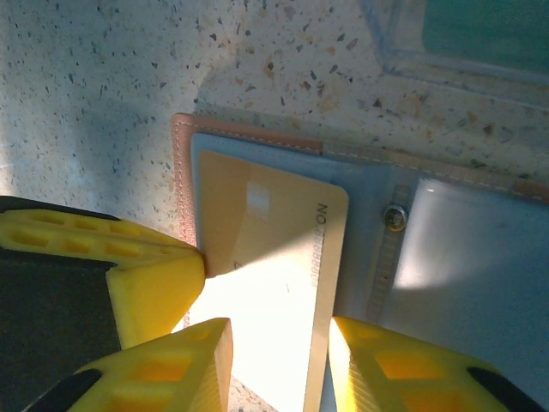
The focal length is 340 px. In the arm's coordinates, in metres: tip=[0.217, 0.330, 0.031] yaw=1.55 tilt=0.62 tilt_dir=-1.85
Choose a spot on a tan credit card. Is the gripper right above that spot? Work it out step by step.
Tan credit card: pixel (274, 239)
Going straight down, the gripper lands at: (302, 313)
Error right in the picture ~ -0.009 m
Error up in the picture ~ 0.022 m
Picture right, in the arm's axes = (cos(yaw), sin(yaw)) = (cos(1.55), sin(1.55)) = (0.021, 1.000)
Picture up, in the arm's axes = (-sin(yaw), cos(yaw)) = (-1.000, 0.021)
Move = error right * picture right + error up * picture up = -0.009 * (0.021, 1.000) + 0.022 * (-1.000, 0.021) = (-0.022, -0.009) m
Goal = tip + move = (0.217, 0.330) + (-0.022, -0.009) = (0.195, 0.321) m
Distance to move = sqrt((-0.022)**2 + (-0.009)**2) = 0.024 m
Lined up (within 0.02 m)? 0.024 >= 0.02, so no
